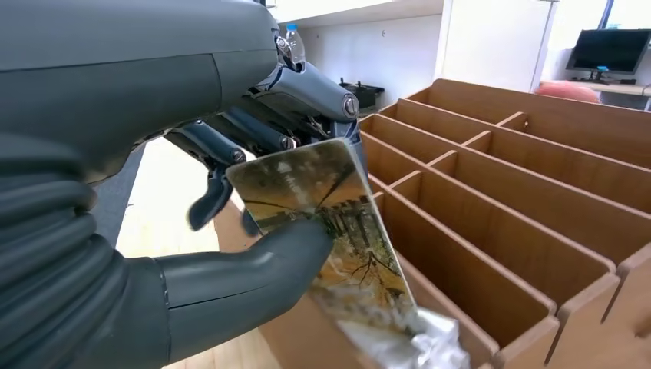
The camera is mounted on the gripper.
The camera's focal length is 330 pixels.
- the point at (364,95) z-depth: 83.5 centimeters.
